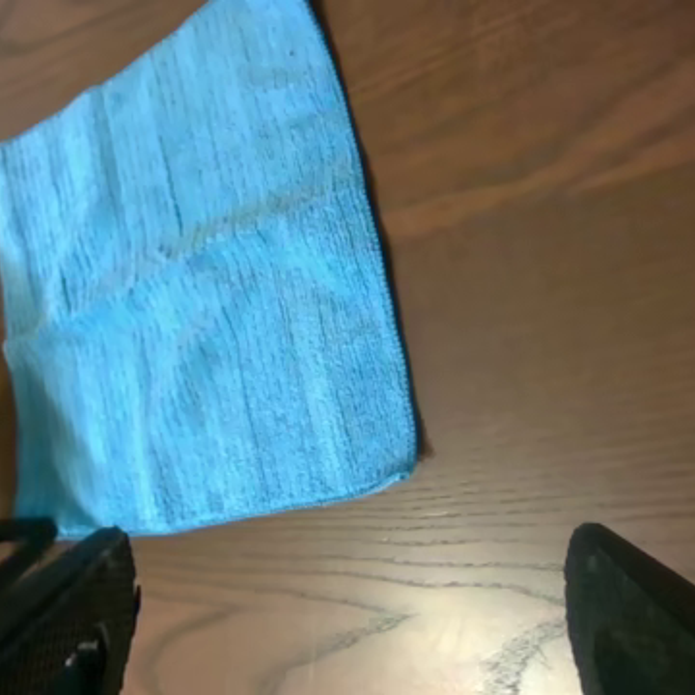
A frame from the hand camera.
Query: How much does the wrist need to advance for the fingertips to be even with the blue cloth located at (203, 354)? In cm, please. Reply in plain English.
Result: Around 26 cm forward.
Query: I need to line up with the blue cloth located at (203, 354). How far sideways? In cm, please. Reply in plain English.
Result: Best guess: 8 cm left.
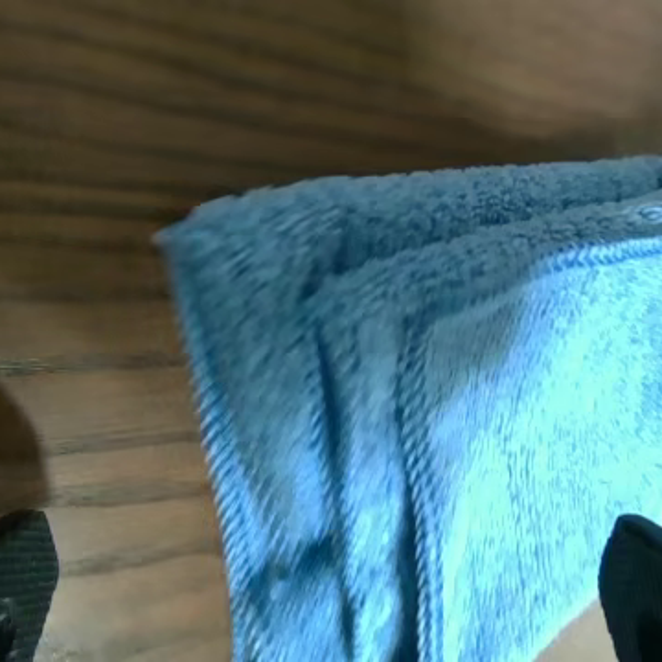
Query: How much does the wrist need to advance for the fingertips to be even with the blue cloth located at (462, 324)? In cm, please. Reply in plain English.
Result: Around 3 cm forward.
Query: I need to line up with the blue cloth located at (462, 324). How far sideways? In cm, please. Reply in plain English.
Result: Best guess: 3 cm right.
